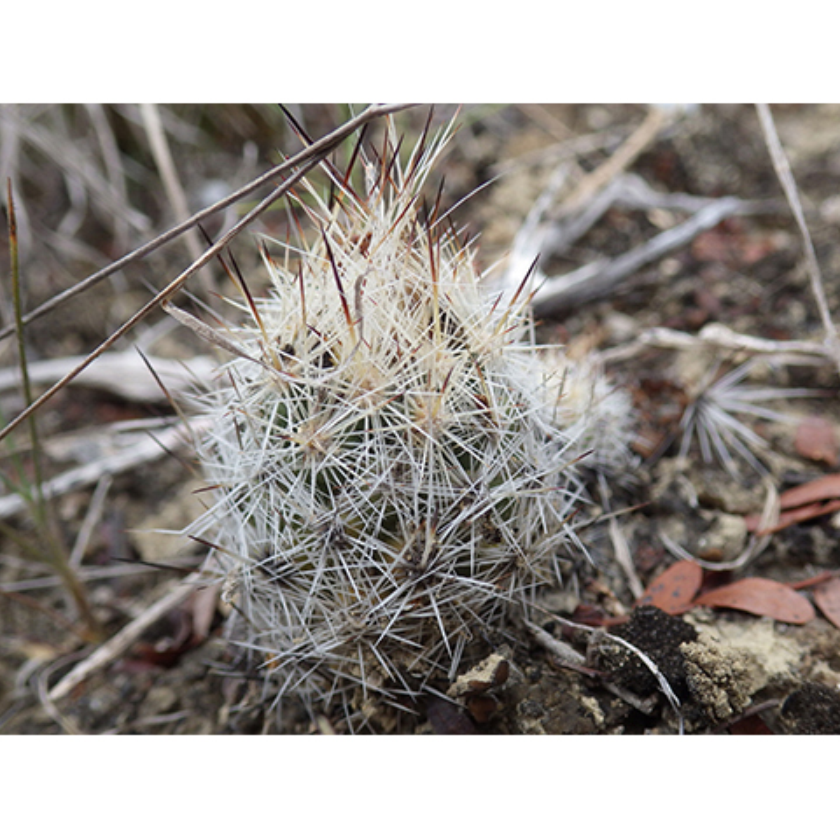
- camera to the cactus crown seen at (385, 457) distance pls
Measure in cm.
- ~11.4 cm
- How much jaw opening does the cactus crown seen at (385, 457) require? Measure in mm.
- ~50 mm
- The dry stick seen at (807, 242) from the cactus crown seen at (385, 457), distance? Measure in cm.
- ~7.7 cm
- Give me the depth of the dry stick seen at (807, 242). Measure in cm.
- ~13.9 cm
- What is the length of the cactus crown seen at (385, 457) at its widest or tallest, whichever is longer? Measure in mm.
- ~80 mm
